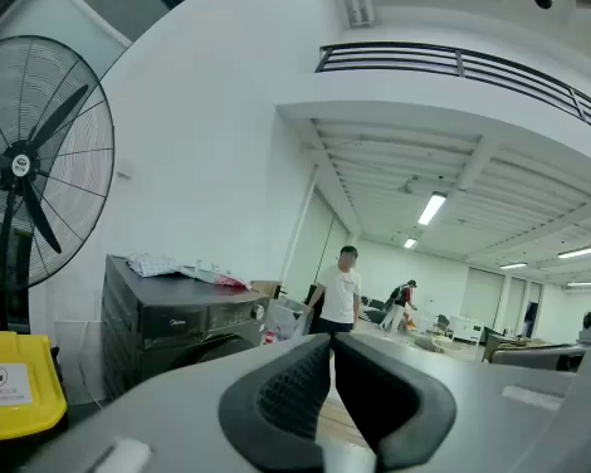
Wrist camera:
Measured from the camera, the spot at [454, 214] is 2712 millimeters away.
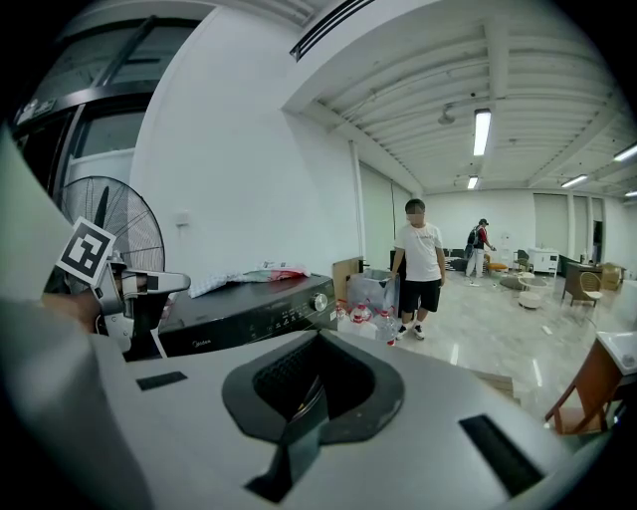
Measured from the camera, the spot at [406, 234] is 1548 millimeters away.
